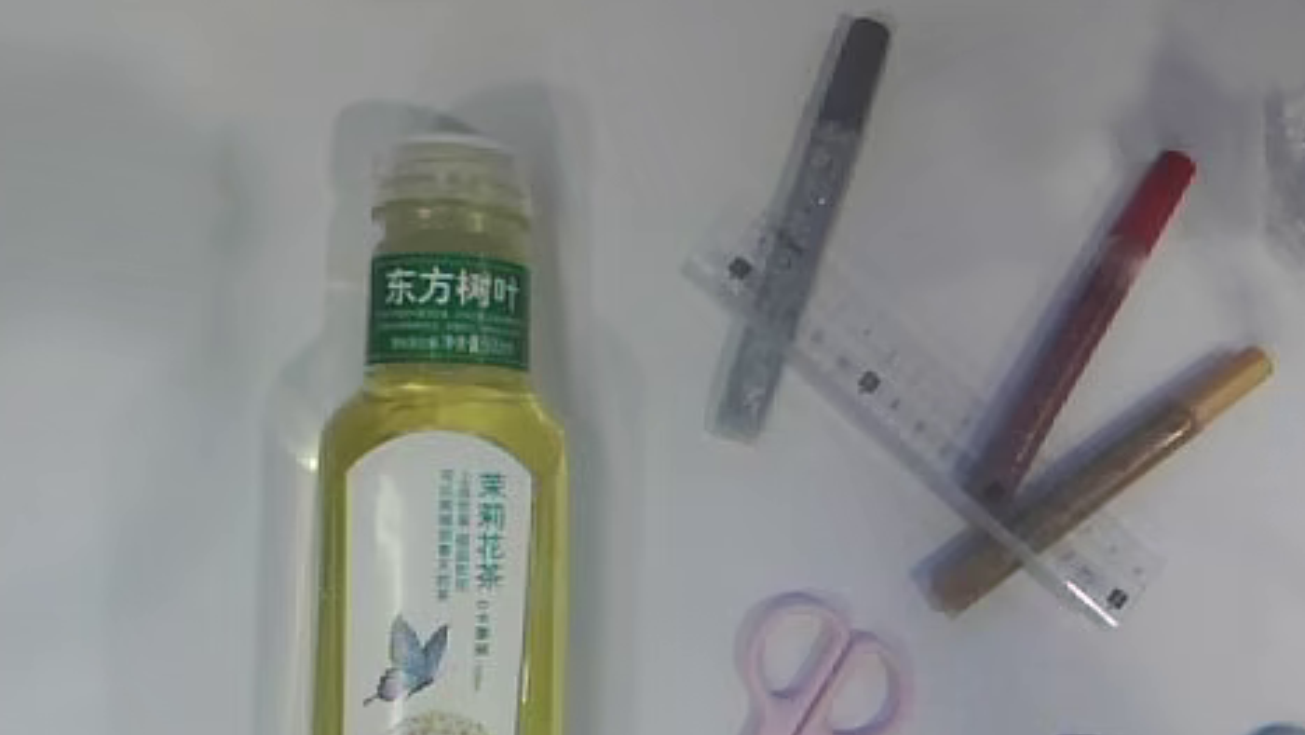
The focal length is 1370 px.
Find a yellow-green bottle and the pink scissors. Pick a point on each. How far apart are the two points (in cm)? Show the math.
Yellow-green bottle: at (445, 456), depth ≈ 32.6 cm
Pink scissors: at (792, 730), depth ≈ 40.3 cm
Gap in the image plane ≈ 11.7 cm
Depth gap = 40.3 - 32.6 = 7.7 cm
Straight-line distance = √(gap in the image plane² + depth gap²) = √(11.7² + 7.7²) = 14.0 cm
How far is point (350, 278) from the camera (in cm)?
38.4
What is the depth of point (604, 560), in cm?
39.5
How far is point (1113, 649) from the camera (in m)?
0.425
